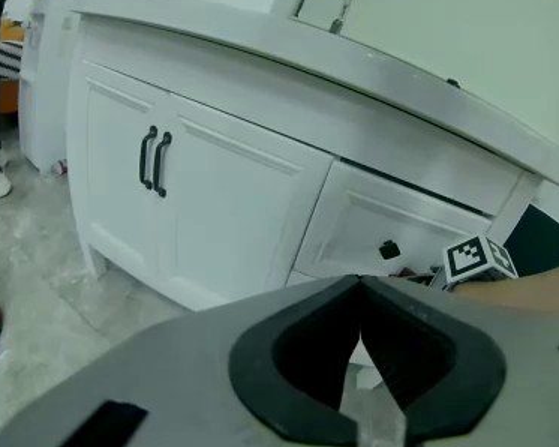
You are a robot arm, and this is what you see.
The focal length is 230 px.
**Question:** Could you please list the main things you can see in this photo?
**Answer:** I can see a white cabinet with doors, a drawer and dark handles, a pale countertop, a grey floor, a cube with black-and-white markers, and the gripper's dark jaws.

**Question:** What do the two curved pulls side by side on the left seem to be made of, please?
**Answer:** They seem to be made of dark metal.

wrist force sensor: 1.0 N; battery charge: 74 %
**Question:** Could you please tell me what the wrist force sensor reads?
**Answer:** The wrist force sensor reads 1.0 N.

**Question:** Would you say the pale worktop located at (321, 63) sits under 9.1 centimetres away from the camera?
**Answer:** nope

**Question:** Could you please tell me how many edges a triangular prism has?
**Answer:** A triangular prism has nine edges.

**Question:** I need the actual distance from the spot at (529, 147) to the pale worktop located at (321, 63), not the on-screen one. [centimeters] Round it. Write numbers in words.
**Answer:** thirty centimetres

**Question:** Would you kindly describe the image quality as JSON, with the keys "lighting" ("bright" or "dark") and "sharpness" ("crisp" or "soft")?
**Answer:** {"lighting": "bright", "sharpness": "soft"}

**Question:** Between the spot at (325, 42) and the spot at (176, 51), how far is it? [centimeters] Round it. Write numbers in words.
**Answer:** twenty-four centimetres

